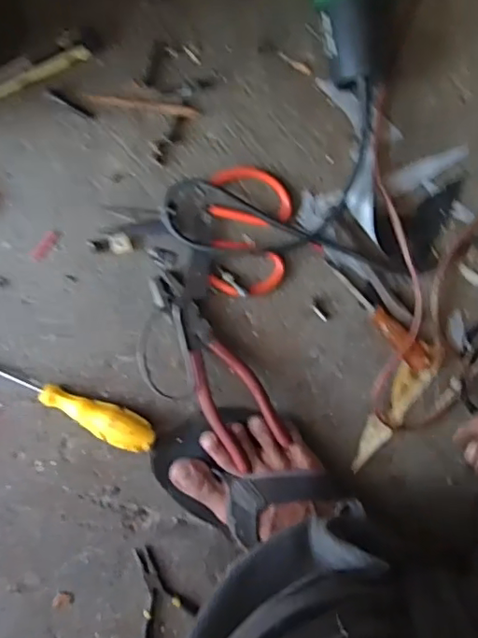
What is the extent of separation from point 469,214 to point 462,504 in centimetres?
29.4

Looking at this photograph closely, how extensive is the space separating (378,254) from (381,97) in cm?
14.4

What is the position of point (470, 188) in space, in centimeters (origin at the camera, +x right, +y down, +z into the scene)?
(22.7, -12.8, 55.6)

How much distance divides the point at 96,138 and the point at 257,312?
0.703ft

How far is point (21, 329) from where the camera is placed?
532 millimetres

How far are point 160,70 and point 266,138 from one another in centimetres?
11.2

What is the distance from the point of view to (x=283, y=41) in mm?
533

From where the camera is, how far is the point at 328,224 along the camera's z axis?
53.1 centimetres

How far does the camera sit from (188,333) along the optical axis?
522mm

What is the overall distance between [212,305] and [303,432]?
15.3 cm

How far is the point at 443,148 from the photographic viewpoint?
1.819 feet

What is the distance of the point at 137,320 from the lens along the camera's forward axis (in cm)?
54.0

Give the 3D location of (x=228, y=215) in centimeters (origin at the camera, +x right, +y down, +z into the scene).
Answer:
(-1.0, -9.6, 53.4)

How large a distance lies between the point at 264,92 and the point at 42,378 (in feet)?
1.105

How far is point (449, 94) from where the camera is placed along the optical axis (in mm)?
548

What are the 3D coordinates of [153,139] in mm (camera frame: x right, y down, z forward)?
(-77, -162, 528)

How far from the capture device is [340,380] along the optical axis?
0.557 m

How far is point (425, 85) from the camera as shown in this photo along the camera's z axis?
54.6 centimetres
